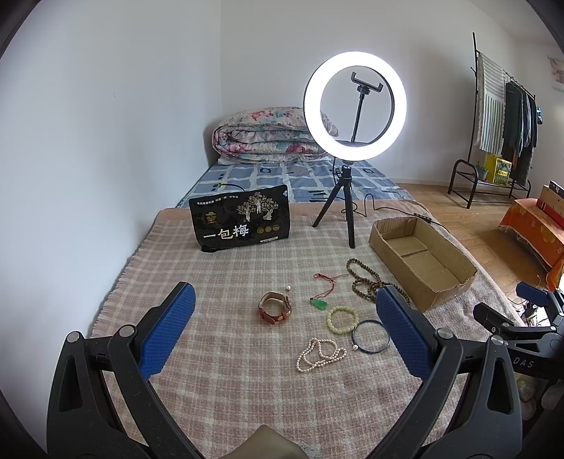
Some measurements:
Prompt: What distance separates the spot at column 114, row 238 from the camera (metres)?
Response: about 0.432 metres

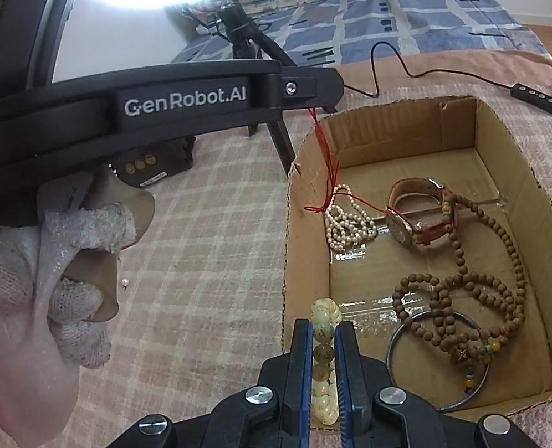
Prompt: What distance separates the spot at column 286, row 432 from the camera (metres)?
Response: about 0.067 metres

